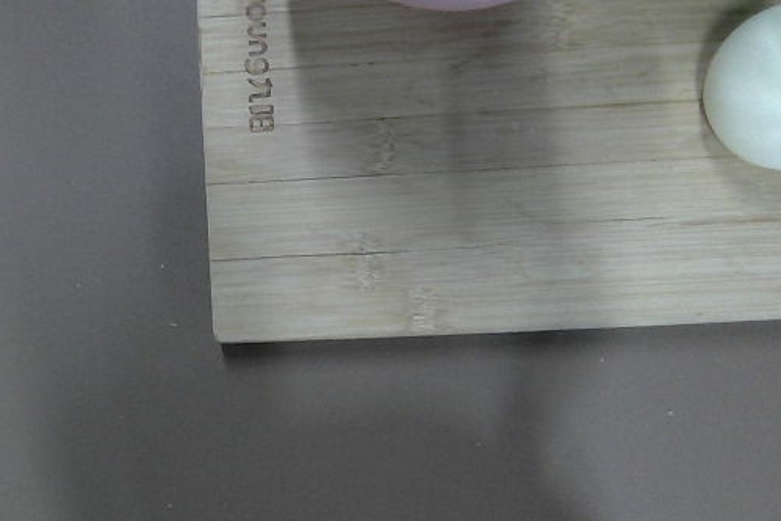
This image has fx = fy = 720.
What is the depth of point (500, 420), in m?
0.296
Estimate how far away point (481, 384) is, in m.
0.296
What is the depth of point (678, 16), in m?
0.281
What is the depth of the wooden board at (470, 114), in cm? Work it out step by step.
Actual size ≈ 19.5 cm
Endpoints: (204, 114), (701, 114)
Size in the image = 701 − 204 = 497 px
Depth = focal length × actual size ÷ size in the image = 720 × 19.5 ÷ 497 = 28.2 cm
